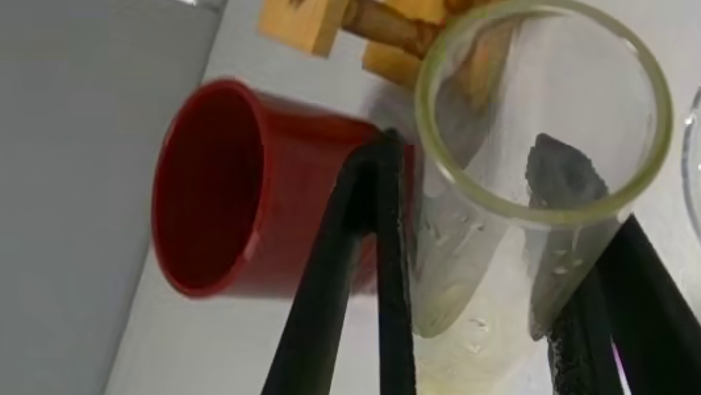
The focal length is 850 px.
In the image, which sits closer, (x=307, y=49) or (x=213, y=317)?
(x=307, y=49)

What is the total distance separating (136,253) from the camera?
536 millimetres

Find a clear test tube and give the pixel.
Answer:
(483, 303)

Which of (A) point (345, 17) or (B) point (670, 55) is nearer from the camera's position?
(B) point (670, 55)

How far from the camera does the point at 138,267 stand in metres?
0.54

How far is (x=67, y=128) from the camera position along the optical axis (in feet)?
1.58

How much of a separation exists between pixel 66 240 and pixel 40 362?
0.08m

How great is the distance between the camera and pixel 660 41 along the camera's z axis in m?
0.28

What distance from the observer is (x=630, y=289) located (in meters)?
0.10

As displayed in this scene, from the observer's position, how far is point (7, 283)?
497 mm

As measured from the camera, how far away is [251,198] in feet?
1.21

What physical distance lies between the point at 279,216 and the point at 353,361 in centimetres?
9.5

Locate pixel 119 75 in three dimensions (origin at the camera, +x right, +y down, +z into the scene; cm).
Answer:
(-13.0, -6.9, 48.5)

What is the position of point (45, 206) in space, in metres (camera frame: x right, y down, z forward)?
(-0.172, 0.005, 0.491)

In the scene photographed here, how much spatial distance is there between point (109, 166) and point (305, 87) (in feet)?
0.47

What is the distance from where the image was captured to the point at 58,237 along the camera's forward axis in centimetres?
50.3

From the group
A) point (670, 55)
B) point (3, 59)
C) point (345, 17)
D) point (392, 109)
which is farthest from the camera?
point (3, 59)

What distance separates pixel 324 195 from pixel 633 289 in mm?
211
